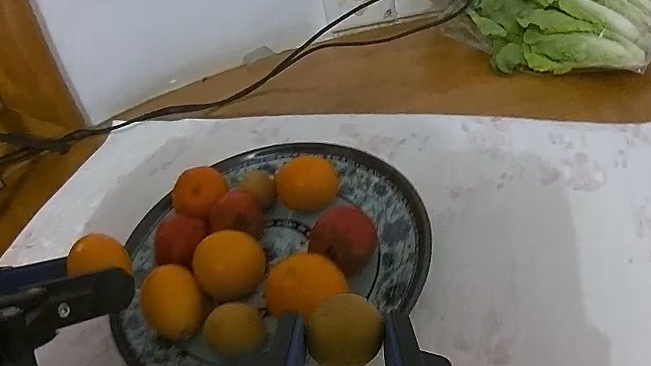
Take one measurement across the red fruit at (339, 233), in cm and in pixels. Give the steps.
Physical size ≈ 3.0 cm
Edge pixels: (317, 219), (373, 254)
Apparent size = √((373 − 317)² + (254 − 219)²) = 66 px
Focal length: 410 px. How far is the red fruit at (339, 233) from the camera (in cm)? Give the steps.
Distance = focal length × physical size / apparent size = 410 × 3.0 / 66 = 18.6 cm
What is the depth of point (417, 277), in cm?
17.5
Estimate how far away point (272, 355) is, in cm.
9.5
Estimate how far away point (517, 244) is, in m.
0.20
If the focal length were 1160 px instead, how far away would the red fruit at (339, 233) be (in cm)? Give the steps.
Distance = focal length × physical size / apparent size = 1160 × 3.0 / 66 = 52.7 cm
